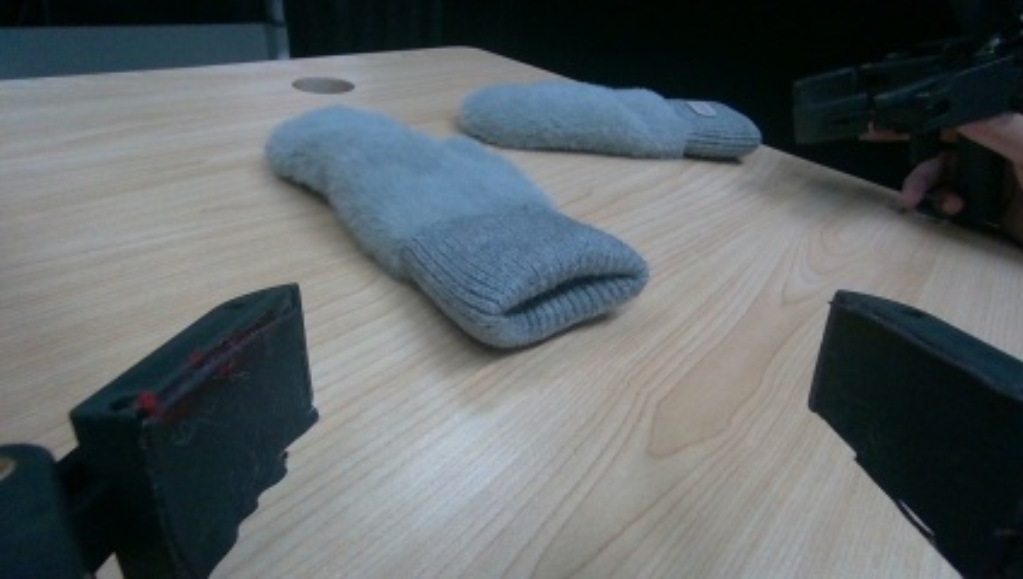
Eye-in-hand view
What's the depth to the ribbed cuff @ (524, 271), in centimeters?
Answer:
Along the camera's viewing axis, the ribbed cuff @ (524, 271) is 19.3 cm out.
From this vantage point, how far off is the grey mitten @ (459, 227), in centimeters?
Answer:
The grey mitten @ (459, 227) appears at a camera distance of 21.1 cm.
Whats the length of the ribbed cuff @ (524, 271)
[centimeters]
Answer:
Tip to tip, the ribbed cuff @ (524, 271) measures about 8.9 cm.
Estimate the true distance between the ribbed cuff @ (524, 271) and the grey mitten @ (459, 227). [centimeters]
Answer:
Straight-line distance, the ribbed cuff @ (524, 271) to the grey mitten @ (459, 227): 3.6 cm.
